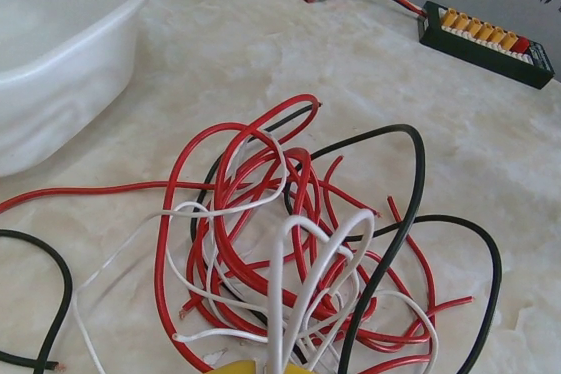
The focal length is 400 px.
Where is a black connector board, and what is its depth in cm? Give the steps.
Position in the image: (528, 66)
Endpoints: (418, 19), (553, 72)
Span in pixels = sqrt((553 - 418)**2 + (72 - 19)**2) = 145 px
True span ~ 14.8 cm
Depth = focal length * true span / span in pixels = 400 * 14.8 / 145 = 40.8 cm
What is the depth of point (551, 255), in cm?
26.5
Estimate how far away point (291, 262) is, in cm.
20.9
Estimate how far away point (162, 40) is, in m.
0.298
